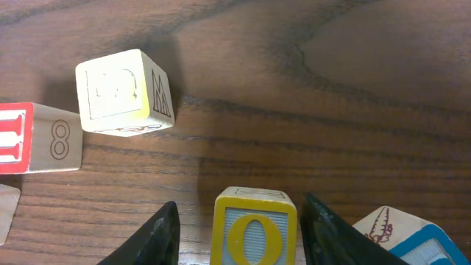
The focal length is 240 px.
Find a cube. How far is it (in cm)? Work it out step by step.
Position in the image: (41, 132)
Endpoints: (41, 104), (41, 171)
Size in the image = 171 - 104 = 67 px
Actual size ≈ 2.9 cm
Distance from the camera = focal length * actual size / size in the image = 240 * 2.9 / 67 = 10.4 cm
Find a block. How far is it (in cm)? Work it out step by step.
Position in the image: (125, 99)
Endpoints: (79, 102), (169, 86)
Size in the image = sqrt((169 - 79)^2 + (102 - 86)^2) = 91 px
Actual size ≈ 3.9 cm
Distance from the camera = focal length * actual size / size in the image = 240 * 3.9 / 91 = 10.3 cm
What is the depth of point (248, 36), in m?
0.13
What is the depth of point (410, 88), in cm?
11.6
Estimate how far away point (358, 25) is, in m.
0.12
